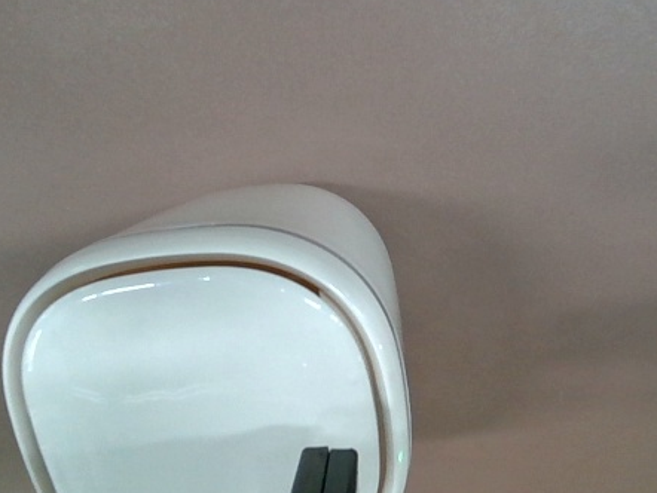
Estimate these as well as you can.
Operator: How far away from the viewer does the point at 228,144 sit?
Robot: 0.286 m
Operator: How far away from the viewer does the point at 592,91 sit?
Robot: 0.261 m
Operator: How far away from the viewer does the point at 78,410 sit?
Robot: 0.170 m
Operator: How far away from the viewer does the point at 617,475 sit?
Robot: 0.308 m
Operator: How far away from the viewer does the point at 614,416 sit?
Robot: 0.300 m
